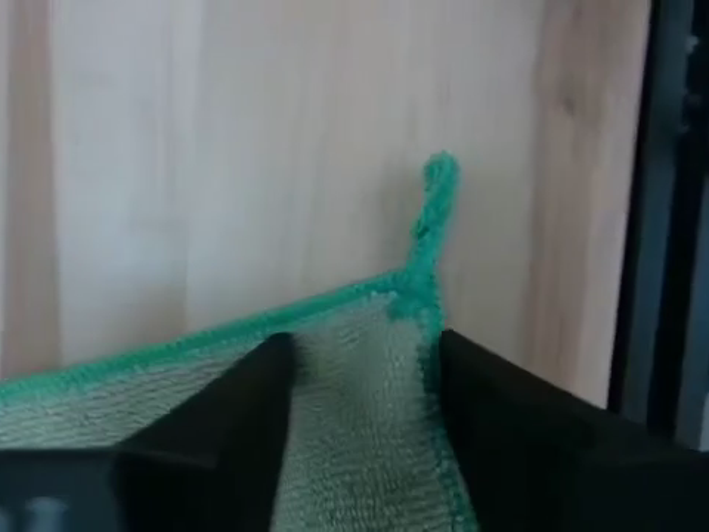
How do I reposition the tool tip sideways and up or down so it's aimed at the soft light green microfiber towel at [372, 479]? right 0.3 cm; down 2.4 cm
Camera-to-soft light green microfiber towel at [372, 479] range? around 10.6 cm
